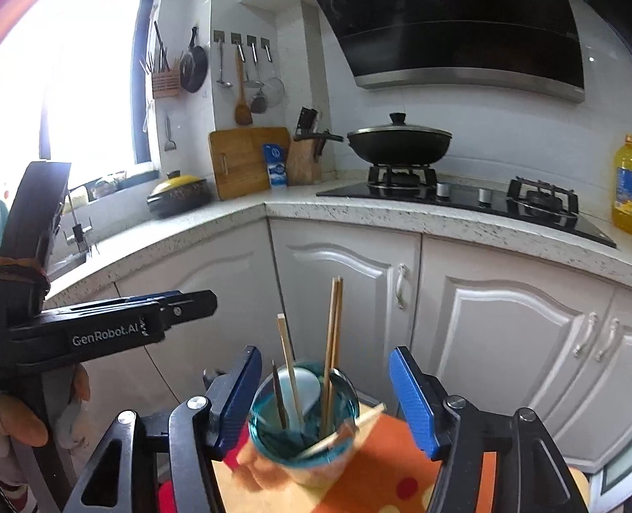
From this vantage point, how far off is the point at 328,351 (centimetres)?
Somewhere near 26.0 centimetres.
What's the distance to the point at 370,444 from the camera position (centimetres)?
Approximately 29.1 centimetres.
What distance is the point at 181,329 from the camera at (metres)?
Its depth is about 0.580 metres.
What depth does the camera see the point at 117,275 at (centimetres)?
It's 42.0 centimetres away.
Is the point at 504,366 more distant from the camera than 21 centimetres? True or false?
true
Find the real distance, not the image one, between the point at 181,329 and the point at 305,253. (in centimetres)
Roughly 39.6 centimetres in a straight line.
